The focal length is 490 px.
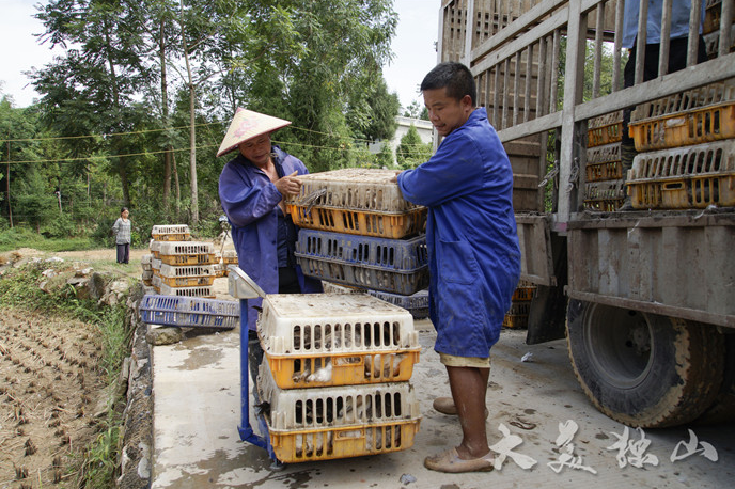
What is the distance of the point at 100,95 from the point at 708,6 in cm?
2194

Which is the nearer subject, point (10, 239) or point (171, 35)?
point (171, 35)

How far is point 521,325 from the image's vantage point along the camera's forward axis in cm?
591

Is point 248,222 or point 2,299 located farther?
point 2,299

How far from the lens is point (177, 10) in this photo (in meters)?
19.4

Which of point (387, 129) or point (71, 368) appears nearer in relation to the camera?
point (71, 368)

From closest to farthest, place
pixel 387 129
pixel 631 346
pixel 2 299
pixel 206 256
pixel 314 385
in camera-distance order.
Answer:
pixel 314 385
pixel 631 346
pixel 206 256
pixel 2 299
pixel 387 129

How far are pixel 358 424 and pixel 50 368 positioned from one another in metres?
7.38

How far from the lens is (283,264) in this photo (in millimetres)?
3244

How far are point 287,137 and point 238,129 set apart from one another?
20603 millimetres

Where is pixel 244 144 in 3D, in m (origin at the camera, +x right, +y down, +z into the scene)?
(-0.78, -0.63, 3.08)

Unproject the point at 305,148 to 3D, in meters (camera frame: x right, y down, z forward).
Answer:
(-2.99, -4.57, 23.23)

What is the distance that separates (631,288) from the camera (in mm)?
2838

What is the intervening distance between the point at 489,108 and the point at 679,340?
3.39 meters

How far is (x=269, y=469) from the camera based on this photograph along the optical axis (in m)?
2.49

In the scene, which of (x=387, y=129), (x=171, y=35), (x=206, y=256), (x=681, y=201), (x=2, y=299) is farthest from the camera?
(x=387, y=129)

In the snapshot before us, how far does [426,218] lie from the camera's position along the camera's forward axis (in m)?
2.90

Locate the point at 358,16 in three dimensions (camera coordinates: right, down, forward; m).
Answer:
(-0.42, -10.48, 22.32)

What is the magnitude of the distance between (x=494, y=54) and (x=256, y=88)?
20.1 m

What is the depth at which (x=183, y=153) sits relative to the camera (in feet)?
74.0

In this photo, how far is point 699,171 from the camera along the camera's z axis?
8.94 feet

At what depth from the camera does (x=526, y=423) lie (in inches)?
121

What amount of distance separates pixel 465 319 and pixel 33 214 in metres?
34.4
